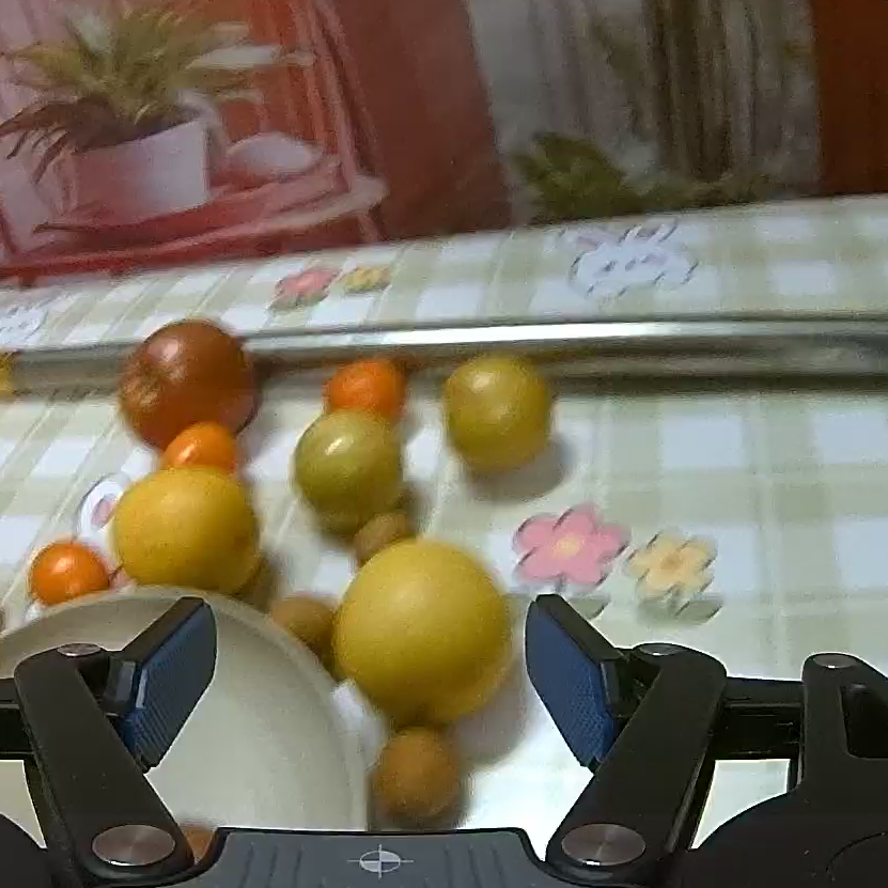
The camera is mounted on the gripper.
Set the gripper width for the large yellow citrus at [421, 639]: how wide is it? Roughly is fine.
From the image, the width of the large yellow citrus at [421, 639] is estimated at 6cm.
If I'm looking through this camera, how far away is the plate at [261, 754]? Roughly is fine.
From where the picture was taken, the plate at [261, 754] is about 25cm away.
